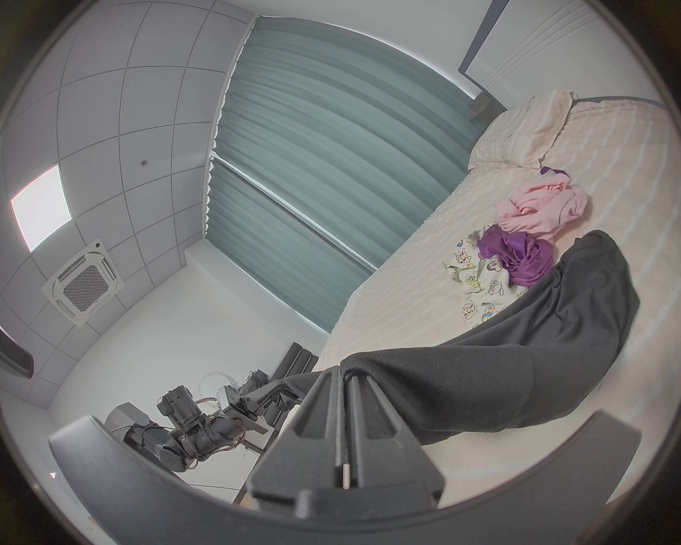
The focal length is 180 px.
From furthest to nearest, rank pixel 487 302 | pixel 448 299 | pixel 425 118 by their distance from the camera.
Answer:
1. pixel 425 118
2. pixel 448 299
3. pixel 487 302

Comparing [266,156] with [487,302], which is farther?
[266,156]

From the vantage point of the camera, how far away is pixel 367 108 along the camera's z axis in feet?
3.842

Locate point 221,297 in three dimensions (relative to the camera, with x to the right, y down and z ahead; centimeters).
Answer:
(-198.0, 41.3, 273.0)

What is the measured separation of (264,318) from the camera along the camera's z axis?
2.656m

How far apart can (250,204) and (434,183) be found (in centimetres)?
208.8

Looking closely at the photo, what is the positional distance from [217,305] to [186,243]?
1186 millimetres

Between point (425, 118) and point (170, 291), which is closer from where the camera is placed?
point (425, 118)

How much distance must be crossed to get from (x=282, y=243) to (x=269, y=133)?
129.6cm

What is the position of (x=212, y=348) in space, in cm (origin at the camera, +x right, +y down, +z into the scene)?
(-186.8, 111.1, 226.1)

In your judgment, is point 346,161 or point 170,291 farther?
point 170,291

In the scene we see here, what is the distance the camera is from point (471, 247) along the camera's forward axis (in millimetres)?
429

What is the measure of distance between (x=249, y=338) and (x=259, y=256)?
4.207 feet

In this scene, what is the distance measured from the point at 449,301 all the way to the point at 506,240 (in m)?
0.250

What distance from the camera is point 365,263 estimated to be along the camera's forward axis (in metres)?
1.991

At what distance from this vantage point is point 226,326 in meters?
2.536

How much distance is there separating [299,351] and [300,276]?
116.4cm

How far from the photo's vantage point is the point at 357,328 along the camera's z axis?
108.9cm

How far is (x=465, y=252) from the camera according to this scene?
439mm

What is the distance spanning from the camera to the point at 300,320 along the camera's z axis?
9.583ft

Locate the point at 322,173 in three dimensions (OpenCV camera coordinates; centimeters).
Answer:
(-16.7, -94.6, 161.8)

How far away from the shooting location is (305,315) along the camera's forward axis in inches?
117.86

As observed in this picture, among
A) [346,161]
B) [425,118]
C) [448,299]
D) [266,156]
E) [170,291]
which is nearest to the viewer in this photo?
[448,299]
